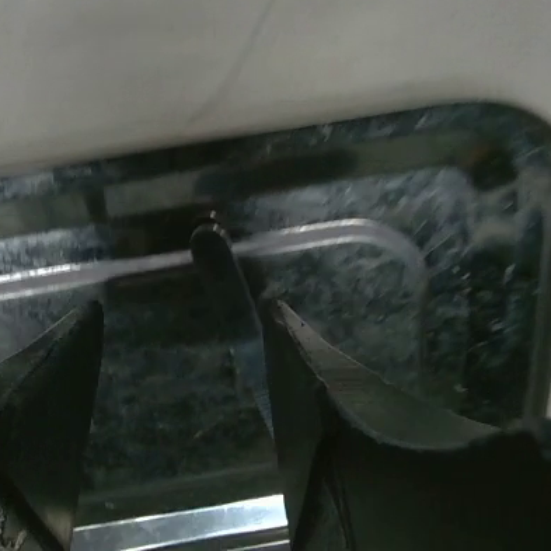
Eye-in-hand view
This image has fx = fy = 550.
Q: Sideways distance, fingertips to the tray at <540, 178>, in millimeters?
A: Right: 100 millimeters
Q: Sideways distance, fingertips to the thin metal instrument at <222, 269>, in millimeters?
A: Right: 11 millimeters
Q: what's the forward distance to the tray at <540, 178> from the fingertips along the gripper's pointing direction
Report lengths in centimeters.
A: 2.9 centimeters
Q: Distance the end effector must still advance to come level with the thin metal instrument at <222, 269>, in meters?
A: 0.014 meters
